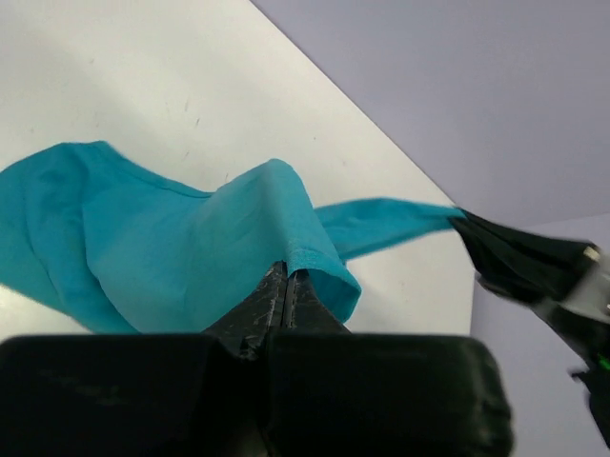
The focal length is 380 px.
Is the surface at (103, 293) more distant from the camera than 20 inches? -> nope
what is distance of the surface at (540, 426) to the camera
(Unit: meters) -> 0.77 meters.
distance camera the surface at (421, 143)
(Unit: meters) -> That's 0.83 meters.
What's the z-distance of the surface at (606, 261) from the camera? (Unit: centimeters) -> Its depth is about 31 centimeters.
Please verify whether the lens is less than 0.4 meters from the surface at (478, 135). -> nope
